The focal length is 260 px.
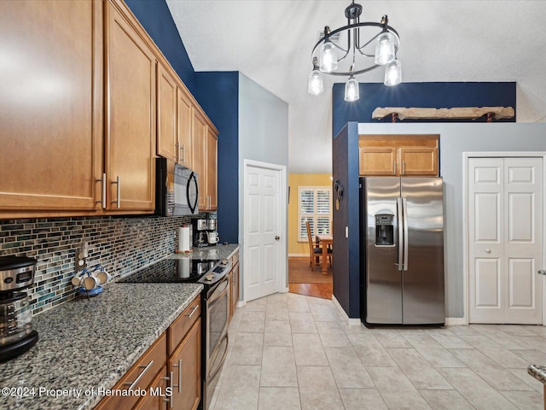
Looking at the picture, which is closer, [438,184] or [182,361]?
[182,361]

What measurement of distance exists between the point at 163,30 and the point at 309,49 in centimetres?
172

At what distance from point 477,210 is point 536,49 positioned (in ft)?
6.95

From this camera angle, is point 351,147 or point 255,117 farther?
point 255,117

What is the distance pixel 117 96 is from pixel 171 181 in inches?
25.1

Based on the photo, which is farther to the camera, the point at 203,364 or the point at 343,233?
the point at 343,233

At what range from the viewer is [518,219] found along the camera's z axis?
3047 millimetres

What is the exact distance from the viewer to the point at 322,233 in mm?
8266

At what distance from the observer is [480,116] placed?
353 cm

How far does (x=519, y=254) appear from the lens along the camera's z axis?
3053mm

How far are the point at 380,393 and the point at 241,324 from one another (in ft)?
5.42

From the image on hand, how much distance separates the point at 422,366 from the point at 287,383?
1231 millimetres

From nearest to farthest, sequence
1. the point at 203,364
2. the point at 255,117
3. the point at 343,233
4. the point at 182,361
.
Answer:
the point at 182,361 → the point at 203,364 → the point at 343,233 → the point at 255,117

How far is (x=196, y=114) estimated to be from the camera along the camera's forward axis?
265 cm

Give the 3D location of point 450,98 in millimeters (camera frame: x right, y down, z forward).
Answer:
(2646, -1587, 3904)

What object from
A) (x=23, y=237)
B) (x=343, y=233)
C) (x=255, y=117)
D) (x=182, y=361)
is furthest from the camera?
(x=255, y=117)

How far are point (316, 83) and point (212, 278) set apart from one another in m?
1.89

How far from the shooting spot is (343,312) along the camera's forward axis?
11.0 feet

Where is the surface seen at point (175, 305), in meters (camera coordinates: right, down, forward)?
(-0.50, 0.51, 1.33)

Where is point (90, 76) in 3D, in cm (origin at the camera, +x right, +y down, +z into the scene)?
(-76, -53, 108)

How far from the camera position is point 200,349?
1.69 metres

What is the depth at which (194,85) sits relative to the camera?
384 cm

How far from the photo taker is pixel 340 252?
3.52 meters
